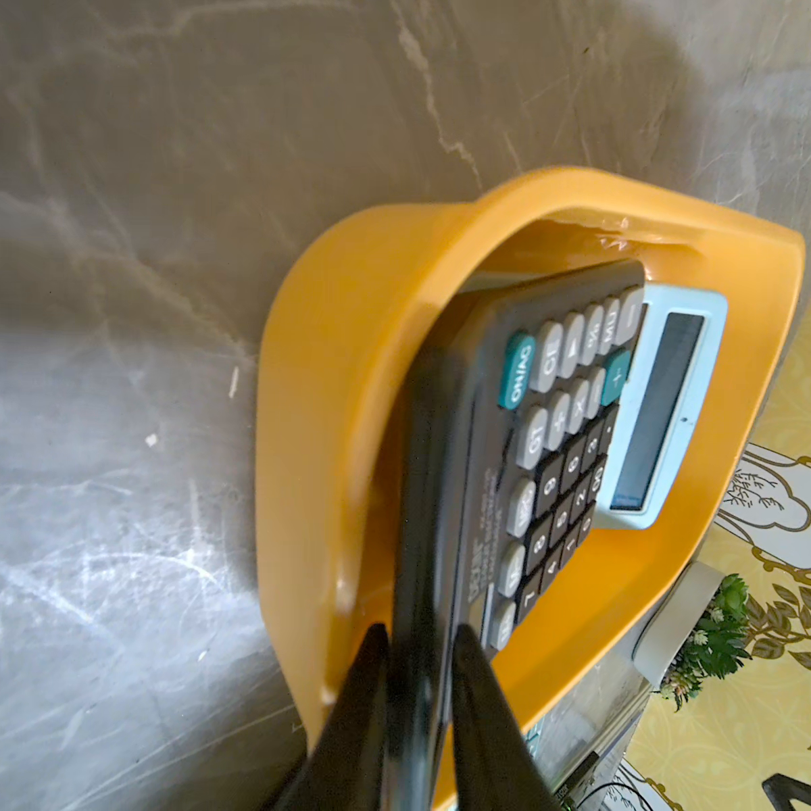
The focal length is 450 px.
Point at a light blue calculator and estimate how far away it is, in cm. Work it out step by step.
Pixel: (668, 393)
Opposite edges: (634, 528), (688, 288)
Span in the image = √((688 - 634)² + (528 - 288)²) = 246 px
Real span ≈ 11.6 cm
Depth = focal length × real span / span in the image = 450 × 11.6 / 246 = 21.2 cm
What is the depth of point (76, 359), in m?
0.095
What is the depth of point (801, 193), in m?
0.385
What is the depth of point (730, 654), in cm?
52.8
